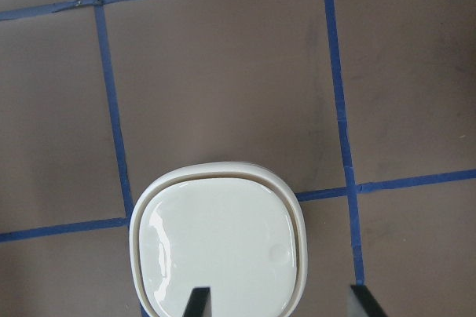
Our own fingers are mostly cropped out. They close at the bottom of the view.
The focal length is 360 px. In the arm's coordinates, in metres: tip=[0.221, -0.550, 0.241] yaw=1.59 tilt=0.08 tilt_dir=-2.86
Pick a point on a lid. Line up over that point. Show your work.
Lid: pixel (218, 251)
Where the gripper would land: (272, 252)
Error right in the image ≈ -0.039 m
Error up in the image ≈ 0.001 m
Image right, in the arm's axes = (cos(yaw), sin(yaw)) = (cos(1.59), sin(1.59)) = (-0.019, 1.000)
Image up, in the arm's axes = (-sin(yaw), cos(yaw)) = (-1.000, -0.019)
Move = error right × image right + error up × image up = -0.039 × (-0.019, 1.000) + 0.001 × (-1.000, -0.019) = (0.000, -0.039) m
Target = tip + move = (0.221, -0.550) + (0.000, -0.039) = (0.221, -0.589) m
Distance to move = √(0.000² + (-0.039)²) = 0.039 m
Already lined up (within 0.02 m)? 0.039 ≥ 0.02, so no
